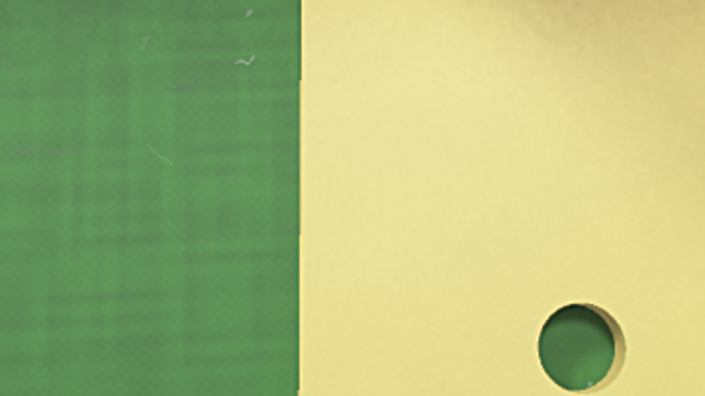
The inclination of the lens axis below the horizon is 81°.
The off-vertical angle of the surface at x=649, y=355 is 90°.
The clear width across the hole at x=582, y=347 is 1.9 centimetres.
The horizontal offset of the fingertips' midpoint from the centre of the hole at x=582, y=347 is 3.1 centimetres.
